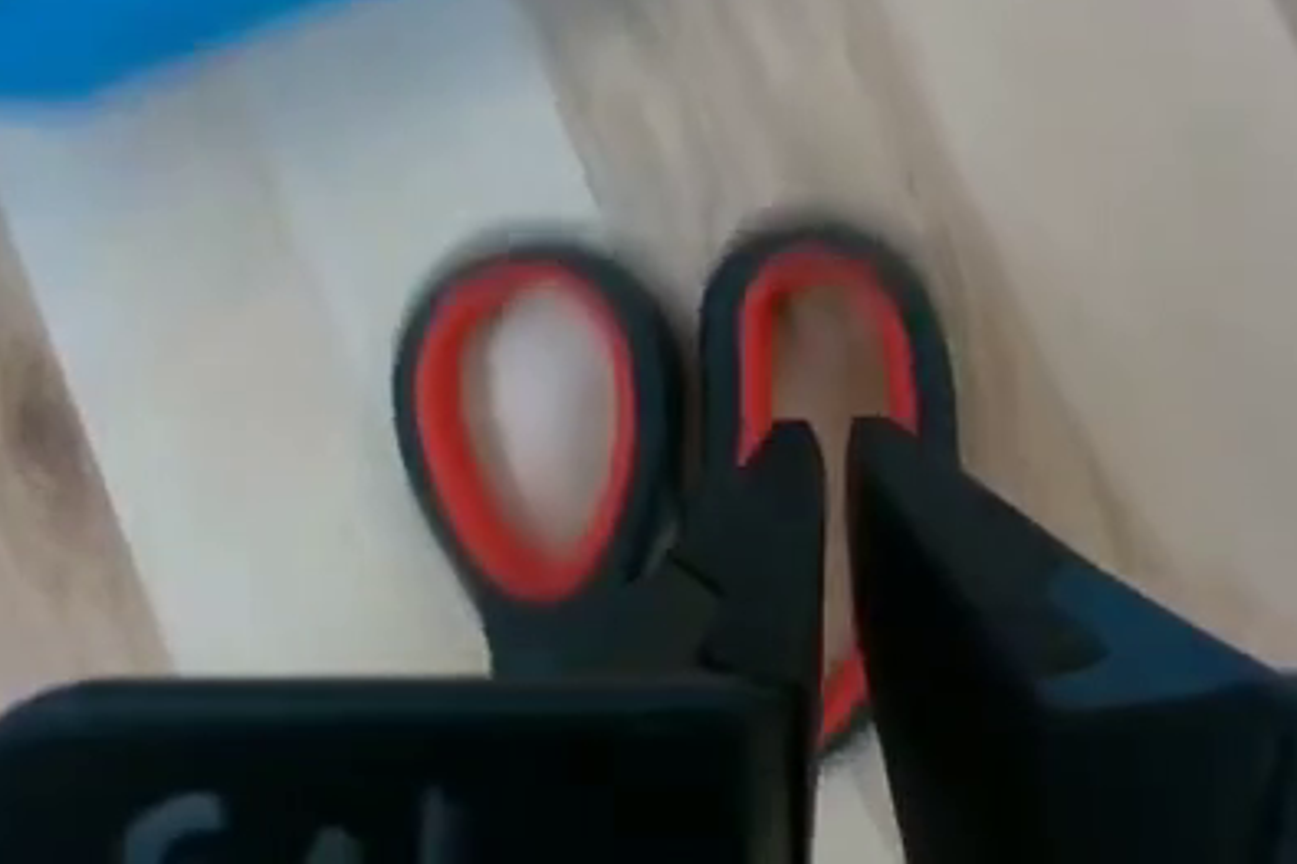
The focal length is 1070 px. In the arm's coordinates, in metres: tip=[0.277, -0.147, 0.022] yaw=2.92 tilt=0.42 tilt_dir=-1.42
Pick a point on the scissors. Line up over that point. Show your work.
Scissors: pixel (658, 422)
Where the gripper would land: (848, 434)
Offset right in the picture ≈ -0.023 m
Offset up in the picture ≈ 0.002 m
Picture right, in the arm's axes = (cos(yaw), sin(yaw)) = (cos(2.92), sin(2.92)) = (-0.976, 0.220)
Picture up, in the arm's axes = (-sin(yaw), cos(yaw)) = (-0.220, -0.976)
Move = offset right × picture right + offset up × picture up = -0.023 × (-0.976, 0.220) + 0.002 × (-0.220, -0.976) = (0.022, -0.007) m
New position = tip + move = (0.277, -0.147) + (0.022, -0.007) = (0.299, -0.154) m
Distance to move = √(0.022² + (-0.007)²) = 0.023 m
Lined up to begin with (within 0.02 m)? 0.023 ≥ 0.02, so no
